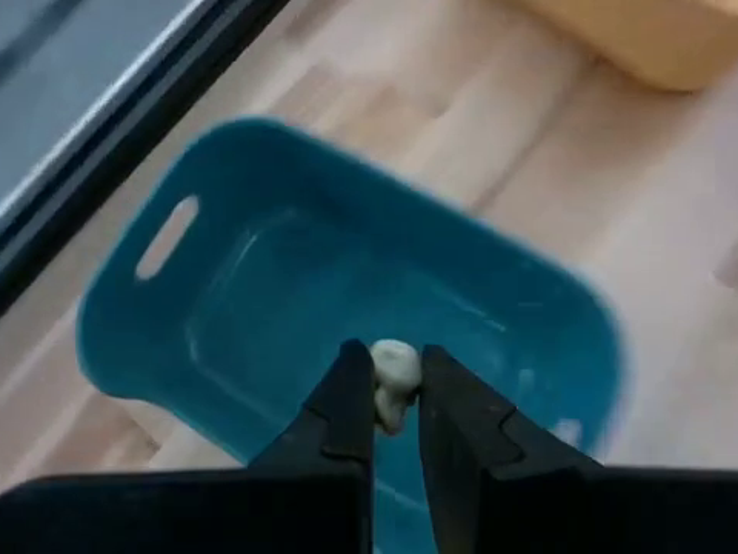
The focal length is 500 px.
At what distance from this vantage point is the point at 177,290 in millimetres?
190

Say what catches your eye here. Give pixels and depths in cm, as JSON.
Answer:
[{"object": "blue tray", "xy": [223, 293], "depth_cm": 20.8}]

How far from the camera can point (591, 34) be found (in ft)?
0.70

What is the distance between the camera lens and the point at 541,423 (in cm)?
17.2

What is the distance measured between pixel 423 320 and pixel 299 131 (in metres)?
0.09

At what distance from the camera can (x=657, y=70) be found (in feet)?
0.68

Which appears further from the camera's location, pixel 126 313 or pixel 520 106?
pixel 520 106

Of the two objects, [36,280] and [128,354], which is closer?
[128,354]

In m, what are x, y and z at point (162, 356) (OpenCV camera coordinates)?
(-0.076, 0.029, 0.180)

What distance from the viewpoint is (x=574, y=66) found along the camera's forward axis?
22.7 centimetres

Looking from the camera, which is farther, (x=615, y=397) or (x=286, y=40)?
(x=286, y=40)

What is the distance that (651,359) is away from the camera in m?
0.20

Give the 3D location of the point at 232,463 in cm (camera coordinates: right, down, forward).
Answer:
(-5.5, 7.6, 19.8)

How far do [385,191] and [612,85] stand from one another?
13.3 cm

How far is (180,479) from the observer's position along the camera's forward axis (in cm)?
3.4

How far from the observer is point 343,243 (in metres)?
0.21

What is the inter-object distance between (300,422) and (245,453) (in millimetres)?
106

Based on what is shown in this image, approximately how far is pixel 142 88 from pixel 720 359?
0.27 meters
